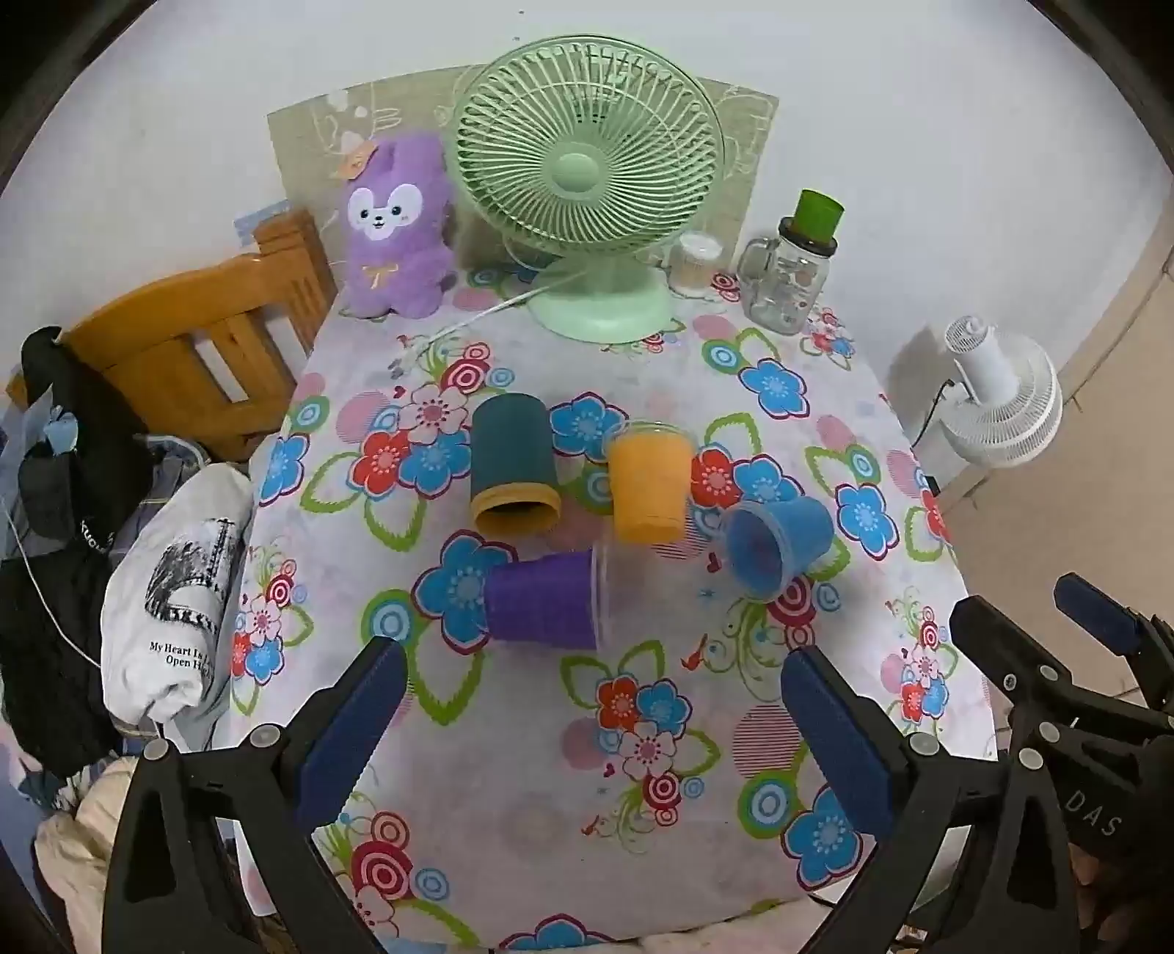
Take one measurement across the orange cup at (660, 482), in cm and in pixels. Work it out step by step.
Physical size ≈ 6.0 cm
Opposite edges: (610, 482), (690, 482)
Size in pixels = 690 − 610 = 80 px
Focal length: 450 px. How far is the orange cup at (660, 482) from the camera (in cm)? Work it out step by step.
Depth = focal length × physical size ÷ size in pixels = 450 × 6.0 ÷ 80 = 33.8 cm
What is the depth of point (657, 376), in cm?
45.2
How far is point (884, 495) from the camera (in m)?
0.406
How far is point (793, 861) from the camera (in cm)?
24.2
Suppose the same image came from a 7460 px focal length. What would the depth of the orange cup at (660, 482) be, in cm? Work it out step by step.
Depth = focal length × physical size ÷ size in pixels = 7460 × 6.0 ÷ 80 = 559.5 cm
